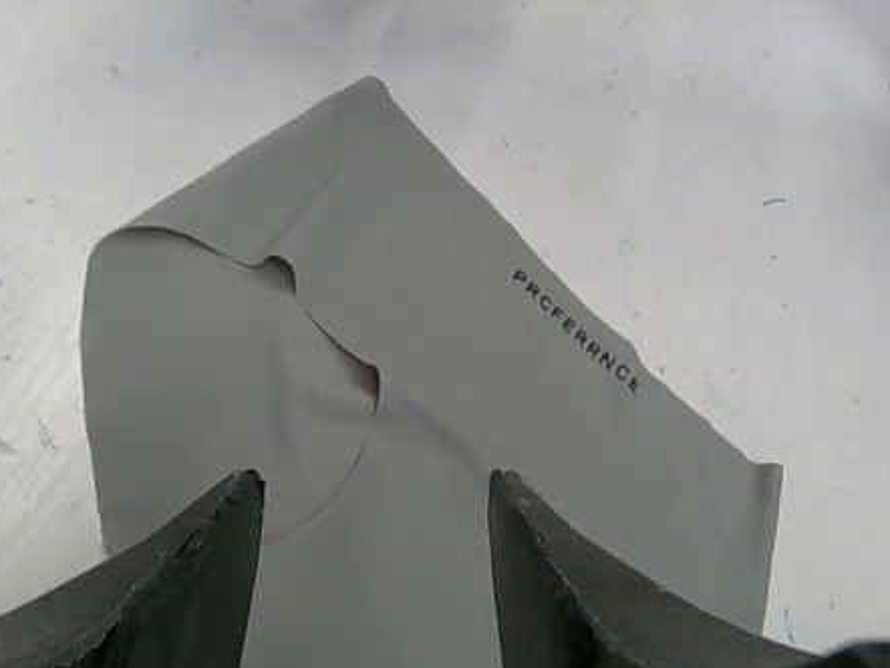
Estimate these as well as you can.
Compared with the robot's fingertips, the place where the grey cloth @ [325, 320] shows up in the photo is higher.
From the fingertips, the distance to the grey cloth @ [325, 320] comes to 16 cm.
